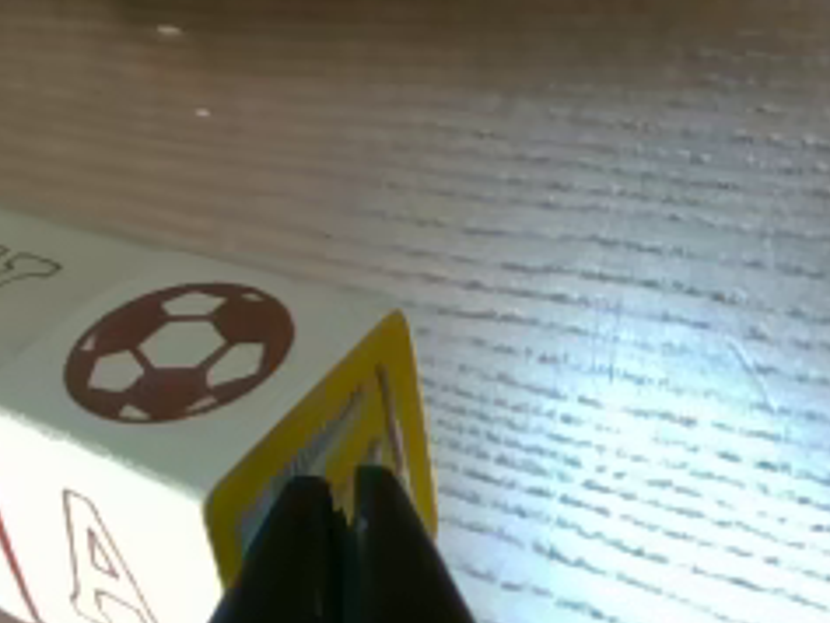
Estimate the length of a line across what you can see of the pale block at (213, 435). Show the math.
True size ≈ 4.4 cm
Edges: (14, 557), (400, 322)
Size in the image = sqrt((400 - 14)^2 + (557 - 322)^2) = 452 px
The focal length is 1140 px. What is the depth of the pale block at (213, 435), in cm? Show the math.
Distance = focal length * true size / size in the image = 1140 * 4.4 / 452 = 11.1 cm
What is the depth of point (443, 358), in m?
0.201
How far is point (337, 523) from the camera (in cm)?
8.4
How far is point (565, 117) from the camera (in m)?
0.183
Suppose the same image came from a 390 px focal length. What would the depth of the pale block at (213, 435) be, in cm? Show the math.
Distance = focal length * true size / size in the image = 390 * 4.4 / 452 = 3.8 cm
